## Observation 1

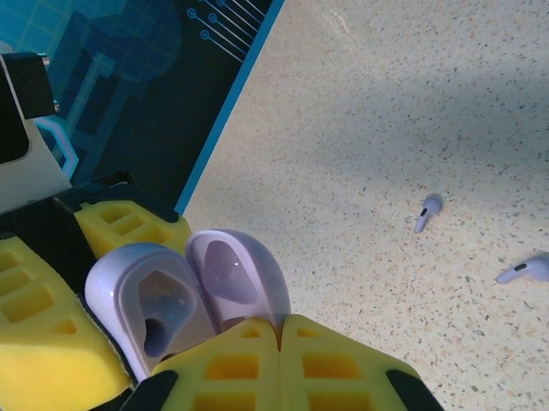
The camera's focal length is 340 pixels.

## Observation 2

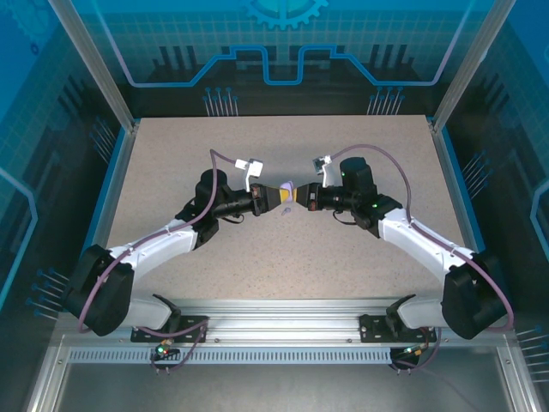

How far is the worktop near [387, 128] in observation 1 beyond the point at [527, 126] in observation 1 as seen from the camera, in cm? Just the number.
10.2
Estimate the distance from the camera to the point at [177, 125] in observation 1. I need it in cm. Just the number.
69.5
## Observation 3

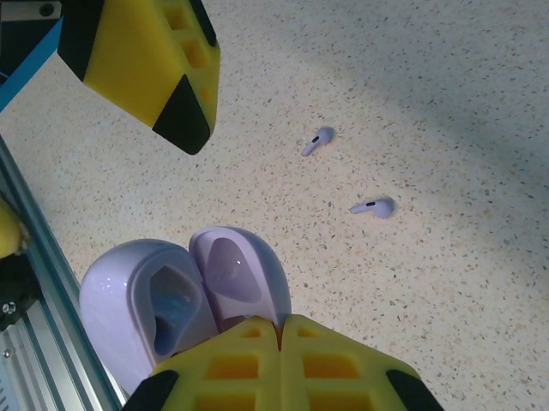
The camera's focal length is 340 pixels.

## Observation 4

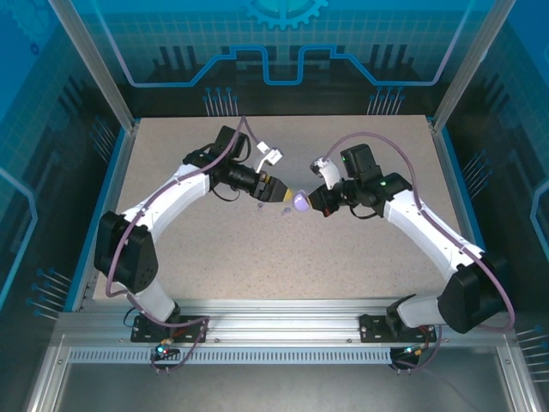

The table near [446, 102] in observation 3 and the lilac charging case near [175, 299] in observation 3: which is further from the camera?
table
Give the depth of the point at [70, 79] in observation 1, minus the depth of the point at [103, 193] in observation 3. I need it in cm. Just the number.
16.9
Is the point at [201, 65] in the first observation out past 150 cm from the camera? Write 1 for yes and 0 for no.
0
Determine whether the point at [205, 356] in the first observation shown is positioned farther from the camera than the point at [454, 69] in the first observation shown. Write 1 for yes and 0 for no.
0
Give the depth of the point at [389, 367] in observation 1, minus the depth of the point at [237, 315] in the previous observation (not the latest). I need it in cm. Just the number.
-2.9
